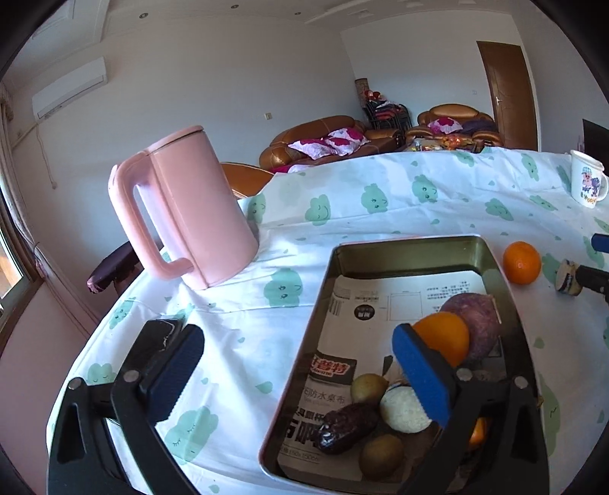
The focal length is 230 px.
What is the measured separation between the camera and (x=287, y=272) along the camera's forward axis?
0.920 ft

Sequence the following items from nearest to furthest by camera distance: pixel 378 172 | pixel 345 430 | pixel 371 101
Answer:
pixel 345 430 < pixel 378 172 < pixel 371 101

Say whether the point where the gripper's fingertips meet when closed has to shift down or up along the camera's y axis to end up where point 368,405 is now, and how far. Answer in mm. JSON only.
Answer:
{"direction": "down", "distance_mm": 46}

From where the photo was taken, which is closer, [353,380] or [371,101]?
[353,380]

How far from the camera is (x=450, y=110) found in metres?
2.533

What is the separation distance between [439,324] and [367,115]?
4.496 m

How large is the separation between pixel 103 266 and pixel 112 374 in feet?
5.587

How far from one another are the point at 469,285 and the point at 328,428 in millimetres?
179

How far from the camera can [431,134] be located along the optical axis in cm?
255.7

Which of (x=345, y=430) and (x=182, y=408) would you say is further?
(x=182, y=408)

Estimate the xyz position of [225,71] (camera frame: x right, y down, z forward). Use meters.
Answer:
(-0.847, -2.207, 1.943)

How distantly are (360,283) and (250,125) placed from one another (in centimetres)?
276.8

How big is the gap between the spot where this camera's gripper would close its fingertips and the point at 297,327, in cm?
8.5

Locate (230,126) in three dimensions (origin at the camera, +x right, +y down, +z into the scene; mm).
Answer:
(-752, -1502, 2226)

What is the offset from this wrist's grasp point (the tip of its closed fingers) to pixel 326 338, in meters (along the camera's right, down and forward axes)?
(0.023, 0.029, 0.053)

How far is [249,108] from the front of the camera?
2314mm

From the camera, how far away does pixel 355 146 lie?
8.399 ft

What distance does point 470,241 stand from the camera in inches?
6.70

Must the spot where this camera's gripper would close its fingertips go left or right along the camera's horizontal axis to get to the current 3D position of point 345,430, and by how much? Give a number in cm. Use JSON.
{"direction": "right", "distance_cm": 2.4}

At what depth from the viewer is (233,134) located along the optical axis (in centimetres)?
227.8

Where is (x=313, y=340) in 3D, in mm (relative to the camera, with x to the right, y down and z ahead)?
(11, 58, 161)

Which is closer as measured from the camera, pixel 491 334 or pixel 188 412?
pixel 491 334

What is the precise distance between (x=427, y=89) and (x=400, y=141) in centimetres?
139.1

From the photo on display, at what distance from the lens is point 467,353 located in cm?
10.0

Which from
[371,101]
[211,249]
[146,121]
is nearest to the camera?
[211,249]

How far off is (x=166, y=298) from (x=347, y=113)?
4.257 m

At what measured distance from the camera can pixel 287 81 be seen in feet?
8.350
